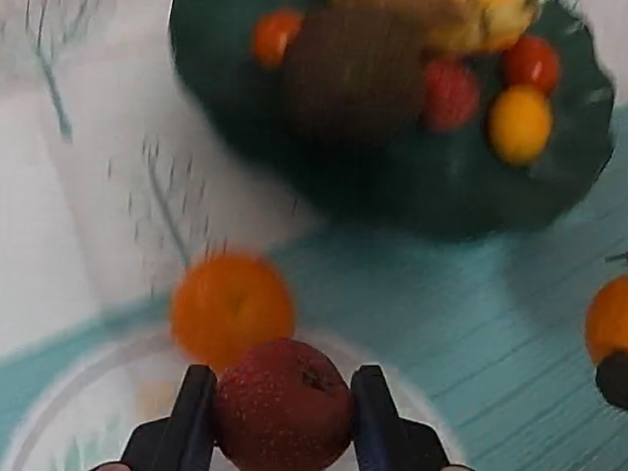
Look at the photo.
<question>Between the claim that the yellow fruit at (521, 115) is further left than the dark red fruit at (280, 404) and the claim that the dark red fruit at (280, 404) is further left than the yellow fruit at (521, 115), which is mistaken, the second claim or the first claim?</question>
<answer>the first claim</answer>
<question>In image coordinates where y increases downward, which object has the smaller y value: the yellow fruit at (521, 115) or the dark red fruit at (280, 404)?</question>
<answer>the yellow fruit</answer>
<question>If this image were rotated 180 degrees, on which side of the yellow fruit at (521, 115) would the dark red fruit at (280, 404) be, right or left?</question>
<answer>right</answer>
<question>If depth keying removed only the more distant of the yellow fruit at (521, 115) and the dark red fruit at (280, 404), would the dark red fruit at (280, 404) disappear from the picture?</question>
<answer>no</answer>
